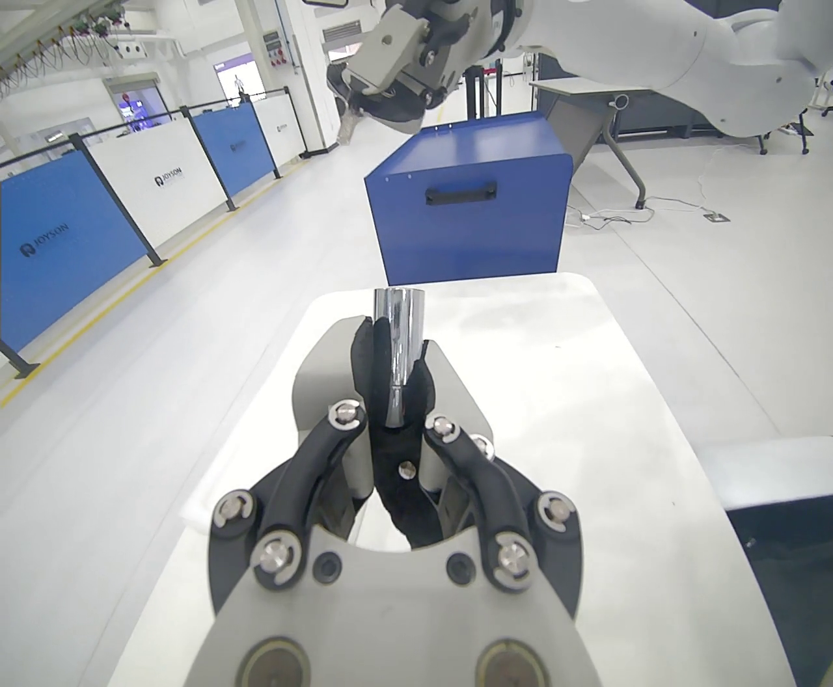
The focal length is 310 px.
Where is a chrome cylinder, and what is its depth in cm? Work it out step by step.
Location: (400, 306)
Edges: (395, 427), (399, 288)
Size in the image = sqrt((399 - 395)^2 + (427 - 288)^2) = 139 px
Physical size: about 5.3 cm
Distance from the camera = focal length * physical size / size in the image = 310 * 5.3 / 139 = 11.8 cm
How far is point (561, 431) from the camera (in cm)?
38.4
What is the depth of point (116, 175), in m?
2.576
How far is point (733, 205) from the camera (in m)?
1.913
